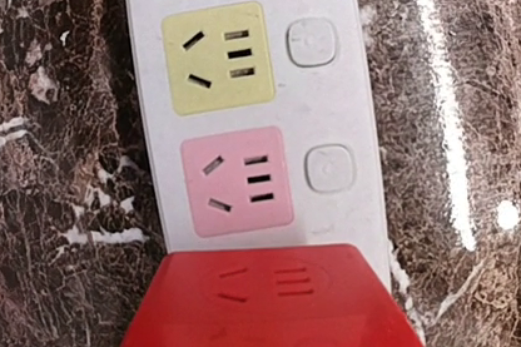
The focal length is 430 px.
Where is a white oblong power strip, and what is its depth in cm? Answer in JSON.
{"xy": [253, 70], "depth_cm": 13.7}
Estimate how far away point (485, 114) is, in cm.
17.1
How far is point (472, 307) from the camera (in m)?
0.185
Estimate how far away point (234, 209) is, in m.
0.143
